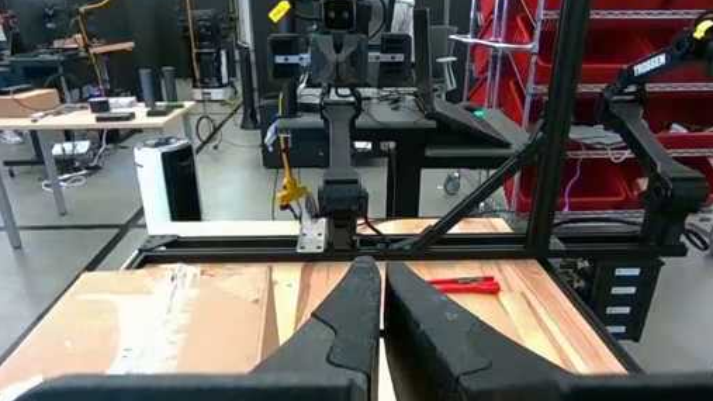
Estimate the camera's range to the point at <429, 252>. -> 0.85m
For the log: distance between the point at <101, 196> and the point at <685, 9>? -> 3.73m
How far back from the lens is the point at <685, 9>? -> 2.10m
How far from the camera would you say the point at <132, 225> is? -> 2.90m
In this image, which is closer: the point at <37, 369> or the point at <101, 196>? -> the point at <37, 369>
In this picture, how far from the camera is the point at <568, 276>? -> 0.88m
Compute the depth of the point at <461, 121> in camera coordinates. -> 1.30m
